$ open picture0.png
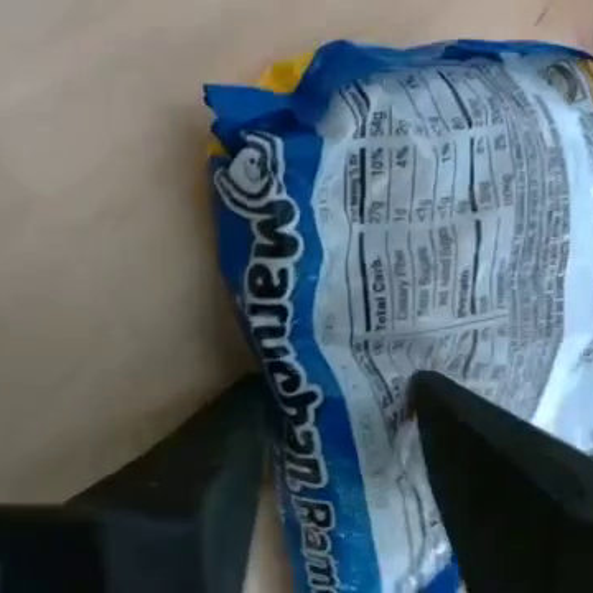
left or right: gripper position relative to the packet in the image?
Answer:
left
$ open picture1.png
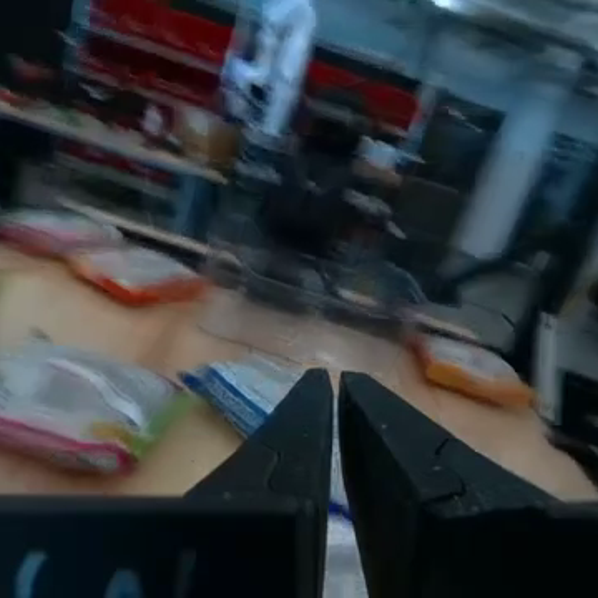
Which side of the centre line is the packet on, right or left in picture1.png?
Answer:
left
